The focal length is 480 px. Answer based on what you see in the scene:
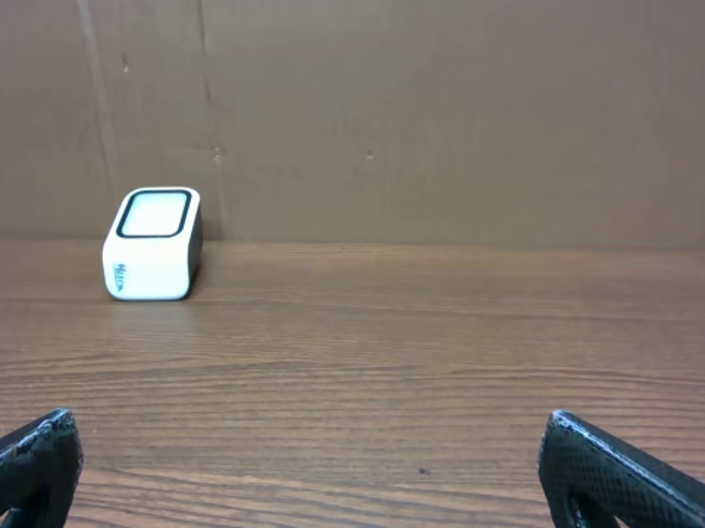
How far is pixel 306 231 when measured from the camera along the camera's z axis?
2.066 feet

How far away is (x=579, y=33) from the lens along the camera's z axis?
21.02 inches

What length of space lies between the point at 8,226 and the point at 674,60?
0.86 m

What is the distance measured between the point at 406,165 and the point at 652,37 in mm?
287

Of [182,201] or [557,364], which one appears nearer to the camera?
[557,364]

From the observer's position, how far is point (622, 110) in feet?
1.86

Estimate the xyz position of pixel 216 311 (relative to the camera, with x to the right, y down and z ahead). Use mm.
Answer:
(-138, 48, 472)

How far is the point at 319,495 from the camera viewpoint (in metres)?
0.29

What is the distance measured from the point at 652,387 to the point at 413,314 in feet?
0.66

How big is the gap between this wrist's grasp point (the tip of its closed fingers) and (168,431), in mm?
276

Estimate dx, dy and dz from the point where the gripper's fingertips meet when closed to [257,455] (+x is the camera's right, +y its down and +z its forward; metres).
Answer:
(-0.054, 0.094, 0.220)

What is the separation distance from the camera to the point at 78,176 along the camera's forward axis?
599 millimetres

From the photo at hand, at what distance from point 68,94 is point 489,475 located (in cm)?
60.9

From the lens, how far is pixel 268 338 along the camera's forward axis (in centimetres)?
43.5

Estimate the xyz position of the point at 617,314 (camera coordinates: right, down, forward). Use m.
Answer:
(0.257, 0.049, 0.489)

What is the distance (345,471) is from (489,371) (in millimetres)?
158

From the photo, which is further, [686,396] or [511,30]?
[511,30]

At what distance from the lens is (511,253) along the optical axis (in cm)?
61.7

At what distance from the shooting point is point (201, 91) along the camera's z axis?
556 mm

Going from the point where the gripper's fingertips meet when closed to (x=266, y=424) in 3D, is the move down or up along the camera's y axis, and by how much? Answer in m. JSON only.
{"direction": "down", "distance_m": 0.082}

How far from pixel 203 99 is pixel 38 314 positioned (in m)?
0.31

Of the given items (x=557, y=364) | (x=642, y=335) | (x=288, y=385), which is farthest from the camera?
(x=642, y=335)

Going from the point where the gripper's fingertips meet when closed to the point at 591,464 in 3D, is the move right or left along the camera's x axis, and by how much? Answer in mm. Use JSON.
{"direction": "right", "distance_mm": 48}

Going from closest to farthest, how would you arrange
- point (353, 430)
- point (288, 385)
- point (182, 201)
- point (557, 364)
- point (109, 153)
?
point (353, 430) < point (288, 385) < point (557, 364) < point (182, 201) < point (109, 153)

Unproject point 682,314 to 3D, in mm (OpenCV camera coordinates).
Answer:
(318, 49, 492)

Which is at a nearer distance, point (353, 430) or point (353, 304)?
point (353, 430)

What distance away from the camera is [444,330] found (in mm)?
454
